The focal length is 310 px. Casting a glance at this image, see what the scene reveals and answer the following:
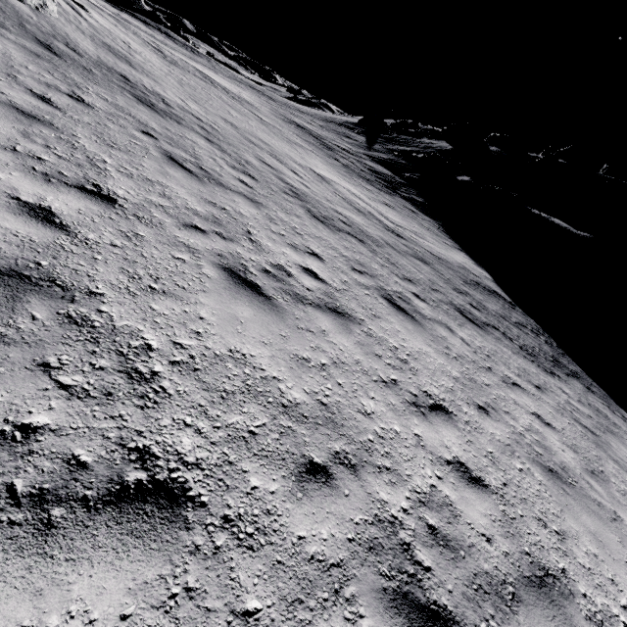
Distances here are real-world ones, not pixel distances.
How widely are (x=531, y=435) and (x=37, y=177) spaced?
8.79 metres

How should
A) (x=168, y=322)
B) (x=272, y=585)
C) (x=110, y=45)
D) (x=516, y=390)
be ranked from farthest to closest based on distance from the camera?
(x=110, y=45) → (x=516, y=390) → (x=168, y=322) → (x=272, y=585)

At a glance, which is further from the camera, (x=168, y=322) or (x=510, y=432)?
(x=510, y=432)

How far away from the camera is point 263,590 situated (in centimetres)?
199

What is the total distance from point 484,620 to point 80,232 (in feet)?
17.9

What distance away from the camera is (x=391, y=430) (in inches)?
152

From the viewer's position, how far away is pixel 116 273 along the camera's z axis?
3393mm

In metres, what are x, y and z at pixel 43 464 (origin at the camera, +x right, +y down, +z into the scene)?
(-1.62, 0.91, 1.89)

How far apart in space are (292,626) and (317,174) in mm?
17316

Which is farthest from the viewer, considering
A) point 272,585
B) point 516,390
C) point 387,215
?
point 387,215

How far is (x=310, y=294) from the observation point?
5523 millimetres

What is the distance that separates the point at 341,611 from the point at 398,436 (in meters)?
1.98

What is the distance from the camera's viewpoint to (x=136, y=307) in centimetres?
319

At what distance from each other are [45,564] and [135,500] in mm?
470

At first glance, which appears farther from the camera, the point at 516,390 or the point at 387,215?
the point at 387,215

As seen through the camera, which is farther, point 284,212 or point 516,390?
point 284,212

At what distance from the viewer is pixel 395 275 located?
959 centimetres

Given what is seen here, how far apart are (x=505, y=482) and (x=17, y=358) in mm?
5547

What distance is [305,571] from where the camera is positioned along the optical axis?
219cm

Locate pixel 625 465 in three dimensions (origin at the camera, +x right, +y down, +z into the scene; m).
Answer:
(7.36, 3.59, 7.39)

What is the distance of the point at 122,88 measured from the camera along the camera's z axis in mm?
9172

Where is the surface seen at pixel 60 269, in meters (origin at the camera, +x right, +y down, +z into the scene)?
(-2.45, -0.42, 3.03)

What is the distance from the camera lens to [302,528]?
2.40 meters
